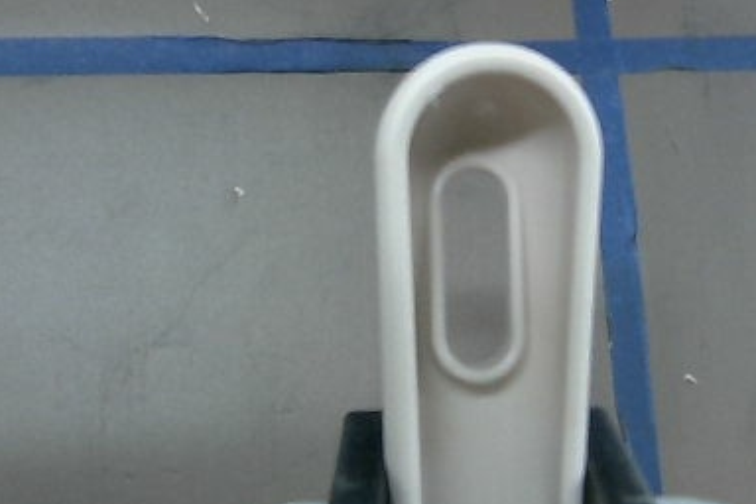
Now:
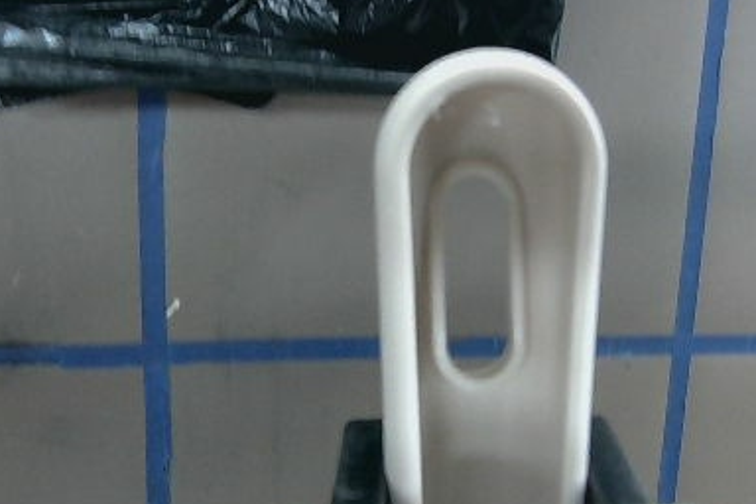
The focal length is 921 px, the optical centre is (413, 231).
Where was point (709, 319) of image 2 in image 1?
out of view
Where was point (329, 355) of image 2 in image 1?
out of view
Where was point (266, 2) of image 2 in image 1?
out of view
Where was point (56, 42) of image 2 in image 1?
out of view
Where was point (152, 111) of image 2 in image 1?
out of view
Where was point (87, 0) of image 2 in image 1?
out of view
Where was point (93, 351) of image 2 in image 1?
hidden
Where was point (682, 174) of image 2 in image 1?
out of view
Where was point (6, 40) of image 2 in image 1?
out of view
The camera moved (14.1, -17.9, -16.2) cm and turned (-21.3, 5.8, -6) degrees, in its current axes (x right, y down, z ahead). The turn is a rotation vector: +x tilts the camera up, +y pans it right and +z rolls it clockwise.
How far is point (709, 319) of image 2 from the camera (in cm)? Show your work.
Same point in image 1: out of view, so can't triangulate
Estimated depth ~ 43.1 cm
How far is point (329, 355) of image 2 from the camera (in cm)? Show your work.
Same point in image 1: out of view, so can't triangulate
Estimated depth ~ 39.6 cm
